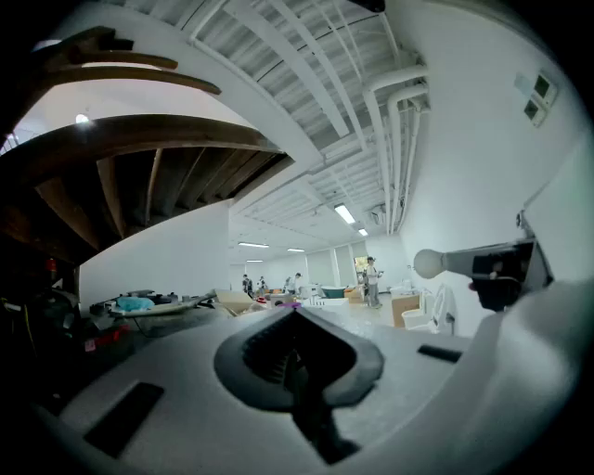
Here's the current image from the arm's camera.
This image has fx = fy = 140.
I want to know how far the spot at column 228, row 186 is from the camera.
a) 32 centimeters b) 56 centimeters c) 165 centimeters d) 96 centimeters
c
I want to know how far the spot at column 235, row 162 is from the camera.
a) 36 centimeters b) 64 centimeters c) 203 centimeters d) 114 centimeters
d
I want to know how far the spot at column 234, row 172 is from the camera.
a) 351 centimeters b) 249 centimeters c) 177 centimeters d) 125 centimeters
d
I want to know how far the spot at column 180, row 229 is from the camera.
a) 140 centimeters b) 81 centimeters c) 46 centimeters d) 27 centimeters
a
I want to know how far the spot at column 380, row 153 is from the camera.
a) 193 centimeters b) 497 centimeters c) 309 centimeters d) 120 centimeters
d
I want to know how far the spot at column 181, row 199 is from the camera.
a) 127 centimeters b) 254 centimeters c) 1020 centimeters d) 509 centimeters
a
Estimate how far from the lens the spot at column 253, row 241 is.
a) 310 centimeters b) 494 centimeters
b
